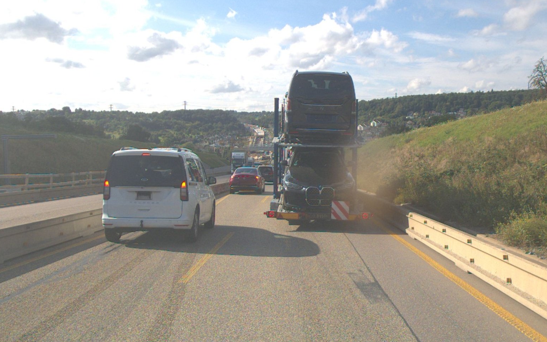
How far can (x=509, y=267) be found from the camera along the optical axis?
7.05m

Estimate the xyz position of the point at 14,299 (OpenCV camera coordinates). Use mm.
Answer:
(-2941, 1388, 6691)

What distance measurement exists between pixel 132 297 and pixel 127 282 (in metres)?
1.01

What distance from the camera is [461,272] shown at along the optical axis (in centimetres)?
827

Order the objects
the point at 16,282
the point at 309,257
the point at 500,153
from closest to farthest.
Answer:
1. the point at 16,282
2. the point at 309,257
3. the point at 500,153

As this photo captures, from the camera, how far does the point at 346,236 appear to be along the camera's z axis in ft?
42.7

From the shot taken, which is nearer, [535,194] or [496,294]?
[496,294]

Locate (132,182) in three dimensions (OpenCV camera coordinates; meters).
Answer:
(-2.61, 0.21, 10.75)

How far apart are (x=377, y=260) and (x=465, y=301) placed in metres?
3.01

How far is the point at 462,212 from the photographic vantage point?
1529 cm

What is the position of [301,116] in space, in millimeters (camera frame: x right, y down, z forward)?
(706, -1301, 14277)

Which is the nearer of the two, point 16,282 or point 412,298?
point 412,298

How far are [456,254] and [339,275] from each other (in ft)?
7.48

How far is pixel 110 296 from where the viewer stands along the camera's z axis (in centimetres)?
693

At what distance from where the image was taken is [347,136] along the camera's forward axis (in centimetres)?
1448

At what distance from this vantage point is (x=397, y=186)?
28106 mm

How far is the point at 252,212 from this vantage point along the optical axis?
19.2 metres

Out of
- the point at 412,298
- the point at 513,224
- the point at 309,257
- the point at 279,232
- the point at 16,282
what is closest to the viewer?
the point at 412,298

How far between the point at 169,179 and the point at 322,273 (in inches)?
148

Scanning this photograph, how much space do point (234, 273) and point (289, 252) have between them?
7.43 feet

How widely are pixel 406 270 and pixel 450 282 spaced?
2.97 ft

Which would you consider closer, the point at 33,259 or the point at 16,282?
the point at 16,282

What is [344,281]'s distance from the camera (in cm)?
764
